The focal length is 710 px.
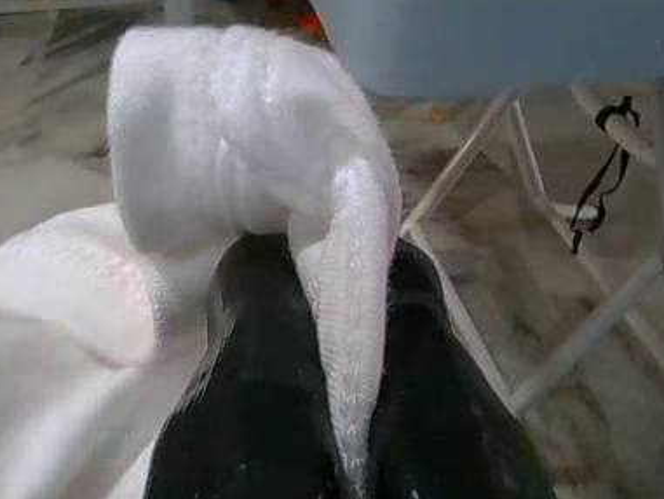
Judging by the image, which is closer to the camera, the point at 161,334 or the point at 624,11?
the point at 161,334

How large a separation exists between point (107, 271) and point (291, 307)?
1.95 inches

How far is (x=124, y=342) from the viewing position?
0.341ft

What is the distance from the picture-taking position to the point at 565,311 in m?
1.12

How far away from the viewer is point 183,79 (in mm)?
74

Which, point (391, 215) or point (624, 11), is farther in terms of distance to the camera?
point (624, 11)

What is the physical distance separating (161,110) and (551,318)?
110.1 centimetres

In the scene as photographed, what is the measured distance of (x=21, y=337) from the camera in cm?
10.0

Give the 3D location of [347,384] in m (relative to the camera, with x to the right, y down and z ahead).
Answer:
(0.001, 0.012, 0.063)

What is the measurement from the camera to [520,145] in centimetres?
106.5

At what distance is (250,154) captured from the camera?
0.241 feet

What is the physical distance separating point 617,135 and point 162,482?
794 millimetres

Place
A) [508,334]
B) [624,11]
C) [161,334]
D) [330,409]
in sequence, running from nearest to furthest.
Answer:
[330,409] < [161,334] < [624,11] < [508,334]

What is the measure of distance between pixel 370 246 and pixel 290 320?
11 mm

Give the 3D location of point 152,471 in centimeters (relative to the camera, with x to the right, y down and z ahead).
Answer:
(-1.6, 2.0, 6.1)

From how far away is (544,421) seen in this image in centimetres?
96.2

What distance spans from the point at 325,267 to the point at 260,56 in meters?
0.02

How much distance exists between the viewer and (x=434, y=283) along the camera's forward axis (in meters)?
0.07

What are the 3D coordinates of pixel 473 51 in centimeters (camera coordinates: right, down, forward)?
(4.4, -6.3, 22.5)

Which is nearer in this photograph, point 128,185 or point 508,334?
point 128,185

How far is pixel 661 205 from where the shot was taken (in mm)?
603

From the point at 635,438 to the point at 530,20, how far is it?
33.98 inches

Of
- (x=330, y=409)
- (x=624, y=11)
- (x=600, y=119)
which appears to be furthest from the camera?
(x=600, y=119)
